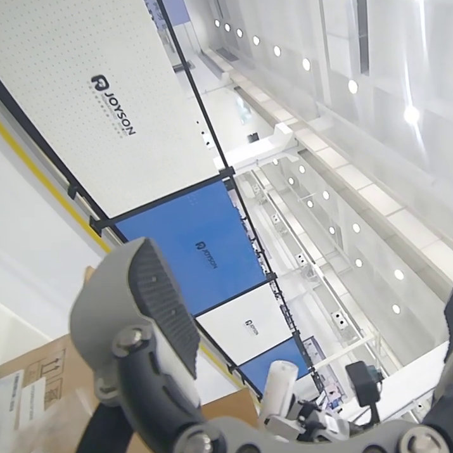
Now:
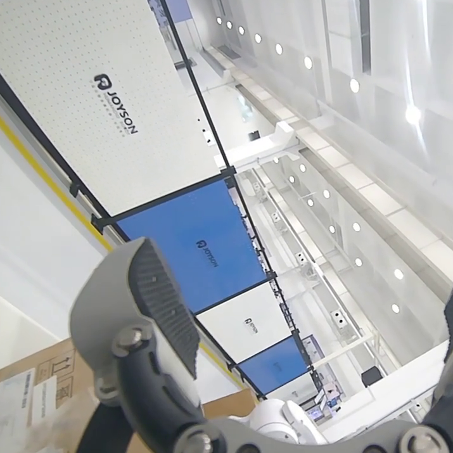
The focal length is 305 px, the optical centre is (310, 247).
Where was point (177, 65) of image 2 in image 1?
[176, 68]
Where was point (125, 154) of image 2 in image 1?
[123, 155]
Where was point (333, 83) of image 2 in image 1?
[331, 85]
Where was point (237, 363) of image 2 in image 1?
[237, 365]
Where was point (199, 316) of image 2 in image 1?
[198, 318]
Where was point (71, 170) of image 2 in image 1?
[69, 172]
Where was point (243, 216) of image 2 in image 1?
[243, 218]
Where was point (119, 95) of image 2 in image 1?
[116, 96]
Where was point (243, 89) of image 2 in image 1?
[242, 90]
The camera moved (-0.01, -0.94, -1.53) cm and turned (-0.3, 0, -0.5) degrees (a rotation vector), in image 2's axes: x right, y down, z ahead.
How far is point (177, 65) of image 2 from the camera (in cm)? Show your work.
Same point in image 1: (176, 68)
Lens distortion: too large to triangulate
Depth by eye ~ 214.0 cm
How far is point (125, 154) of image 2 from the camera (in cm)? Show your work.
Same point in image 1: (123, 155)
Lens distortion: too large to triangulate
Depth by eye ~ 221.6 cm
